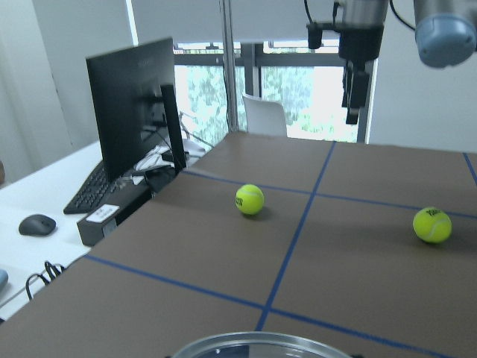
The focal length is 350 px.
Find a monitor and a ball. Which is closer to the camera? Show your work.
Monitor: at (131, 80), depth: about 96.3 cm
Ball: at (431, 223), depth: about 76.9 cm
Depths: 76.9 < 96.3
Closer: ball
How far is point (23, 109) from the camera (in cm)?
211.6
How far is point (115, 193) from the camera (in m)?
1.055
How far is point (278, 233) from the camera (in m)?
0.852
